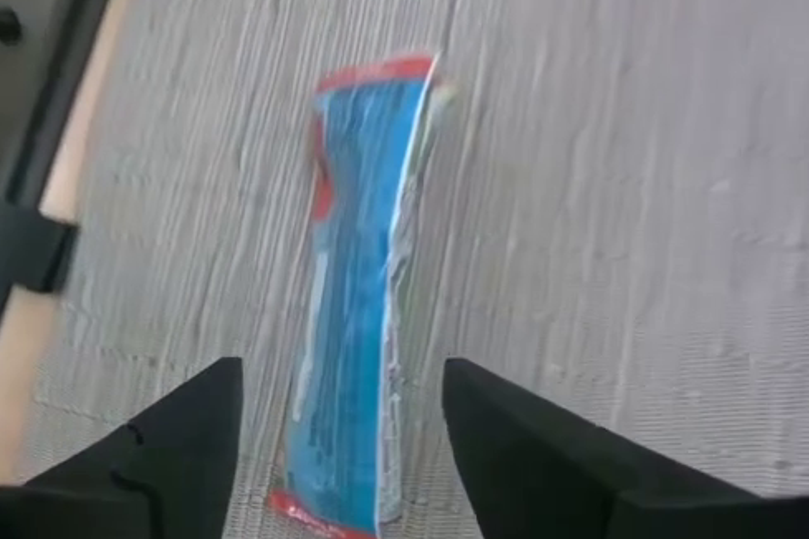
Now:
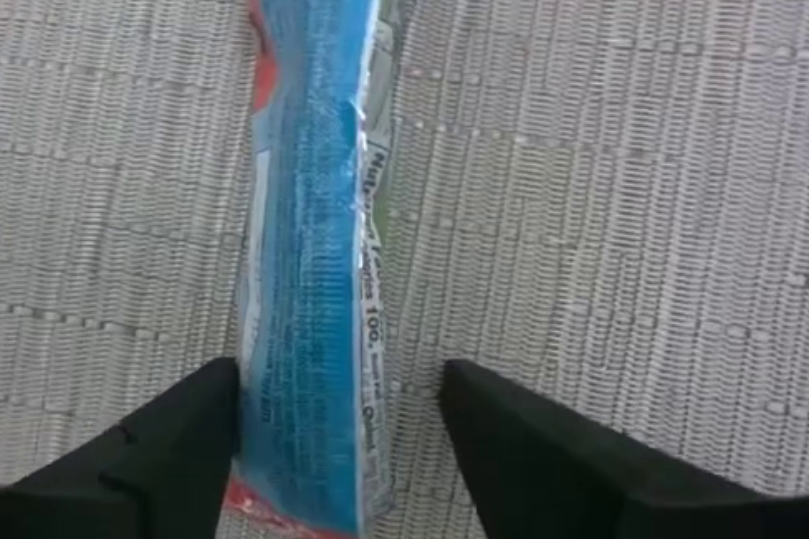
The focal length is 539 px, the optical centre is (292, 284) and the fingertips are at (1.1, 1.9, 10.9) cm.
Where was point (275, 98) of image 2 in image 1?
[332, 217]
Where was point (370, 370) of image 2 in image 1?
[389, 413]
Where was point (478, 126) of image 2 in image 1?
[480, 234]
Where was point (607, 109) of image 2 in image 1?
[575, 224]
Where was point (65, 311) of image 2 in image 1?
[173, 362]
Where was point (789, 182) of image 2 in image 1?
[712, 279]
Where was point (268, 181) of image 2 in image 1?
[326, 275]
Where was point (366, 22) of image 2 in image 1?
[400, 173]
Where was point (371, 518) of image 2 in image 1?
[385, 522]
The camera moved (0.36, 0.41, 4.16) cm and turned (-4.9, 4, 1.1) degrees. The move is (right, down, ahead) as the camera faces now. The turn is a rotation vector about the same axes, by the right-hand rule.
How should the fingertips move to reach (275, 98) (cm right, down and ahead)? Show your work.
Same point in image 1: (332, 217)
Lens distortion: small
Corrected for the turn = (332, 217) rotated by (4.9, -4, -1.1) degrees = (293, 169)
Disparity in y = 169 − 98 = 71 px
Pixels from centre = 169 − 284 = -115 px
Depth = (focal length × move down − pixels from centre × move ahead) ÷ disparity = (539 × 0.41 − (-115) × 4.16) ÷ 71 = (220.99 − (-478.4)) ÷ 71 = 699.39 ÷ 71 = 9.9 cm
Right of the camera = (x − centre x) × depth ÷ focal length = (275 − 292) × 9.9 ÷ 539 = -0.3 cm
Down from the camera = (y − centre y) × depth ÷ focal length = (98 − 284) × 9.9 ÷ 539 = -3.4 cm
From the fingertips = (right, down, depth) − fingertips = (-0.3, -3.4, 9.9) − (1.1, 1.9, 10.9) = (-1.4, -5.3, -1.0) cm
Between the fingers? no
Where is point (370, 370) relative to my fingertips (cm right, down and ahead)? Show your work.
Same point in image 1: (389, 413)
Lens distortion: small, but the parallax is too slight for a reliable depth
Estimated depth ≈ 8.7 cm
Right of the camera = (x − centre x) × depth ÷ focal length = (370 − 292) × 8.7 ÷ 539 = 1.3 cm
Down from the camera = (y − centre y) × depth ÷ focal length = (370 − 284) × 8.7 ÷ 539 = 1.4 cm
From the fingertips = (right, down, depth) − fingertips = (1.3, 1.4, 8.7) − (1.1, 1.9, 10.9) = (0.2, -0.5, -2.2) cm
Between the fingers? maybe
